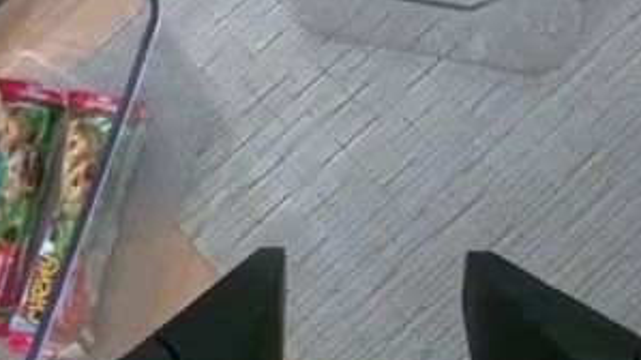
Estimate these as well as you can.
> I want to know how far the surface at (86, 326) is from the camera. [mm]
326 mm
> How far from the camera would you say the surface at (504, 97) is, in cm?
33.0 cm
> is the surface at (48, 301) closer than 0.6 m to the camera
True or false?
true
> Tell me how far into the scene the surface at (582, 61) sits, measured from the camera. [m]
0.327 m
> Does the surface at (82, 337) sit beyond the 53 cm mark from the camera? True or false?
false
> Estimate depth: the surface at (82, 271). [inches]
13.1 in
